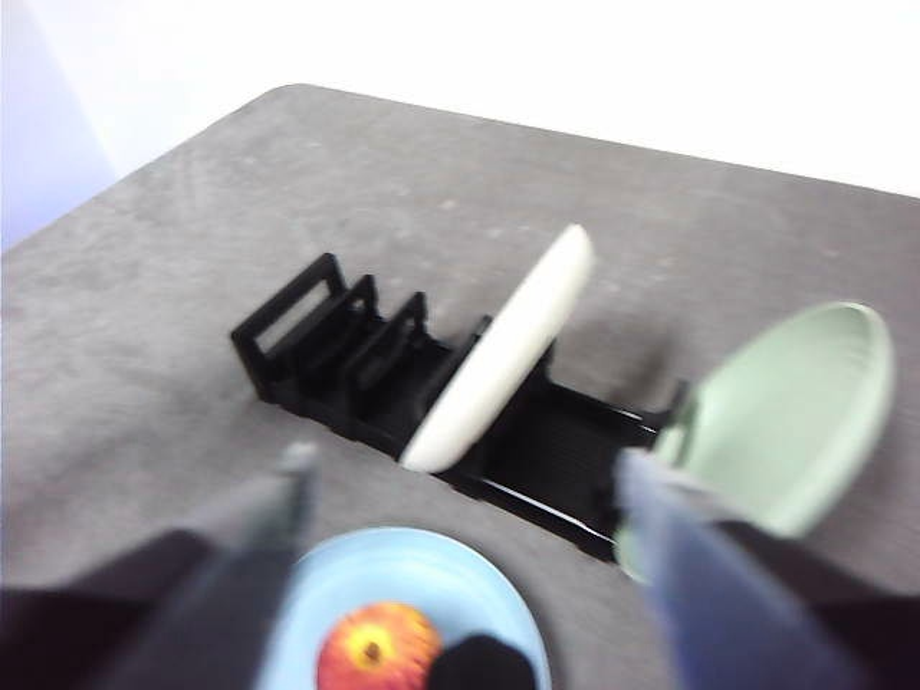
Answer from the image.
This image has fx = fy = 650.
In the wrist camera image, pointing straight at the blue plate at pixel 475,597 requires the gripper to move down.
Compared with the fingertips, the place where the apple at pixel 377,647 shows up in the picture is lower.
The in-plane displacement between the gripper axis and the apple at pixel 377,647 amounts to 49mm left and 199mm down.
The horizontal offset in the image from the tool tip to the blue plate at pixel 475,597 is 3mm right.
